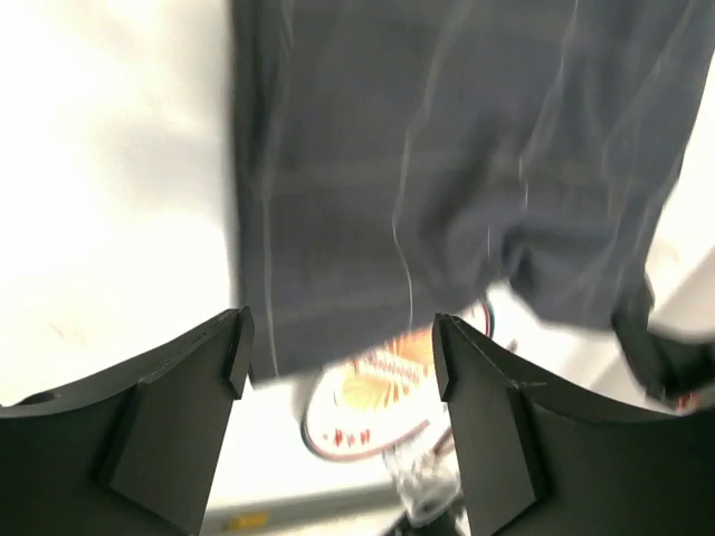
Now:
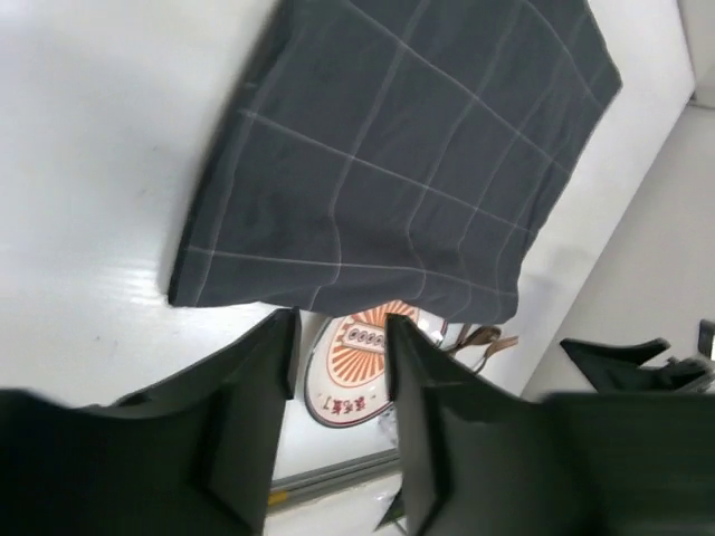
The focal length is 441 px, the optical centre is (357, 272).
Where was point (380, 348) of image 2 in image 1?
[398, 377]
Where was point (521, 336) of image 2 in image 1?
hidden
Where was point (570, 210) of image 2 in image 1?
hidden
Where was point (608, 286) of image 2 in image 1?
hidden
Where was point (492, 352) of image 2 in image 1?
hidden
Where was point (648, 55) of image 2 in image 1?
out of view
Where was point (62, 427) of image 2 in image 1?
on the gripper
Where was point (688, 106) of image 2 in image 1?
out of view
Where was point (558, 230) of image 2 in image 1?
hidden
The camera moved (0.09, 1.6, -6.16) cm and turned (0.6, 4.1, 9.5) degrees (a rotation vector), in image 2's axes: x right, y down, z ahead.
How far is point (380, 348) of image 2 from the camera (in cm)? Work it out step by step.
In image 1: (398, 377)
Lens distortion: small
Corrected for the turn = (398, 377) rotated by (-0.6, -4.1, -9.5) degrees = (384, 376)
Parallax in y = 376 - 348 = 28 px
Pixels from centre = 376 - 272 = 104 px
Depth = (focal length * move down - pixels from centre * move ahead) / parallax = (441 * 1.6 - 104 * (-6.16)) / 28 = (705.6 - (-640.64)) / 28 = 1346.24 / 28 = 48.1 cm
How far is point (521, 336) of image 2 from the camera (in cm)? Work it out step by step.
In image 1: hidden, so can't triangulate
Estimated depth ~ 74.6 cm
